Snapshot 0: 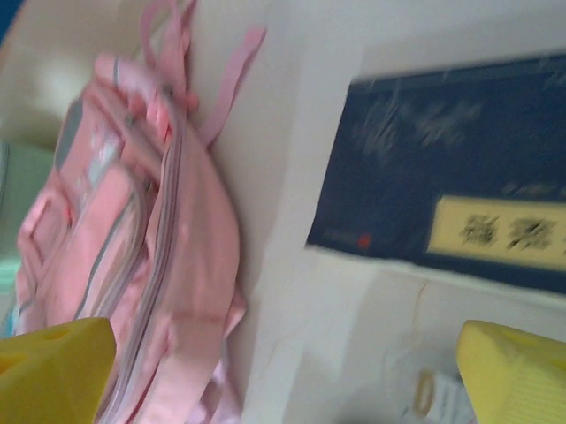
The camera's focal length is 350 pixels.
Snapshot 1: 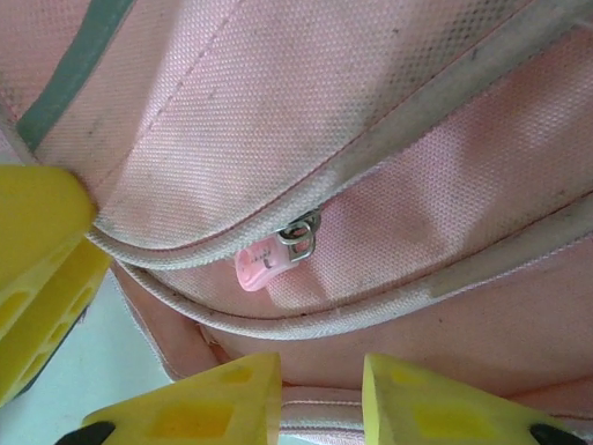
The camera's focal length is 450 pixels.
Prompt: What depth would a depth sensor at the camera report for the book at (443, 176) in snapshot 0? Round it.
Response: I'd say 8 inches.

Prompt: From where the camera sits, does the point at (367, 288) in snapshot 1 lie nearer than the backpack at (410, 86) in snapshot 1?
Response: No

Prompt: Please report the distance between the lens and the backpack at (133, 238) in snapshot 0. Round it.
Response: Roughly 12 inches from the viewpoint.

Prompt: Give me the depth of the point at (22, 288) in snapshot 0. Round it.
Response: 20 inches.

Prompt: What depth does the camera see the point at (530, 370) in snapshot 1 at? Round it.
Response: The depth is 4 inches.

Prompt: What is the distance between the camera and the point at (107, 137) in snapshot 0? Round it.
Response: The depth is 16 inches.

